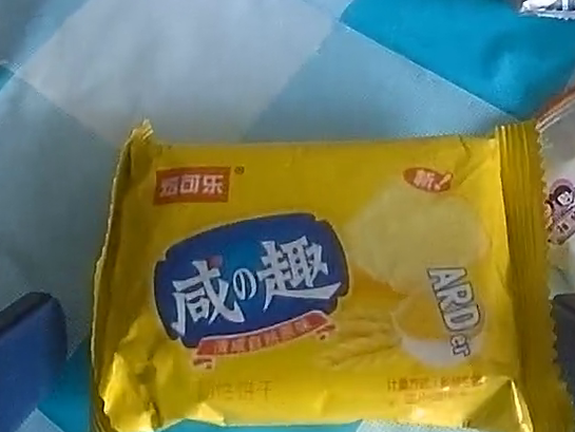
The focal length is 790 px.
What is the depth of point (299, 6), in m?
0.192
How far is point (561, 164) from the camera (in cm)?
16.0
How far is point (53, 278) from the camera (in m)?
0.158
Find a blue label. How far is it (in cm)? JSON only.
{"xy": [246, 283], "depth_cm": 13.7}
